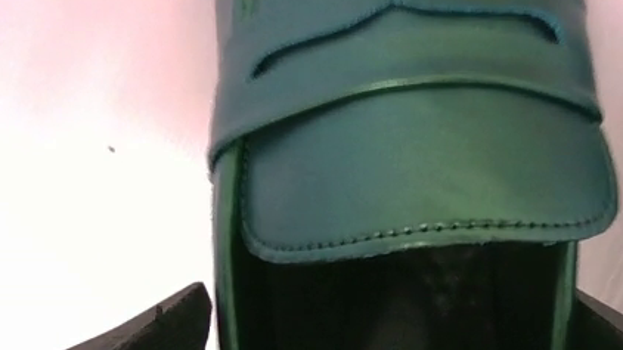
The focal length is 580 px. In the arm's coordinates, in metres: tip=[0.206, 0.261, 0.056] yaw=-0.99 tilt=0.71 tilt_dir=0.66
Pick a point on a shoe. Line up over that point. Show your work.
Shoe: pixel (402, 81)
Spot straight below the gripper: (377, 292)
Gap right in the picture ≈ 0.007 m
Gap up in the picture ≈ 0.051 m
Picture right, in the arm's axes = (cos(yaw), sin(yaw)) = (cos(-0.99), sin(-0.99)) = (0.549, -0.836)
Picture up, in the arm's axes = (-sin(yaw), cos(yaw)) = (0.836, 0.549)
Move = gap right × picture right + gap up × picture up = 0.007 × (0.549, -0.836) + 0.051 × (0.836, 0.549) = (0.046, 0.022) m
Goal = tip + move = (0.206, 0.261) + (0.046, 0.022) = (0.252, 0.283) m
Length of the move = √(0.046² + 0.022²) = 0.051 m
Lined up to begin with (within 0.02 m)? 0.051 ≥ 0.02, so no
